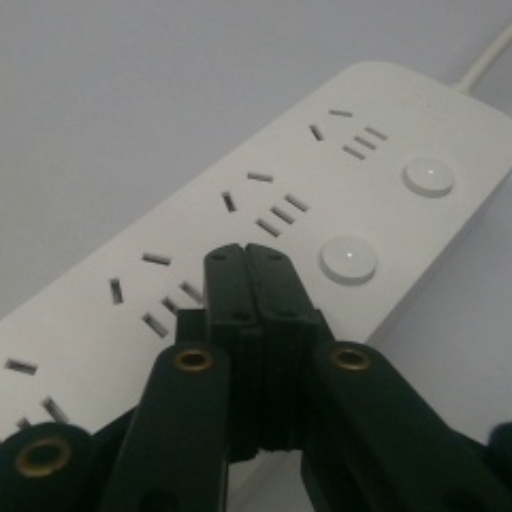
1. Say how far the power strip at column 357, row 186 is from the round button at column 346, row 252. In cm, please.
2.7 centimeters.
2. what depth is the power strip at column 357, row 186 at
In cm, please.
13.9 centimeters.
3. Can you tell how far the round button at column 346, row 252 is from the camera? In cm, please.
12.3 centimeters.
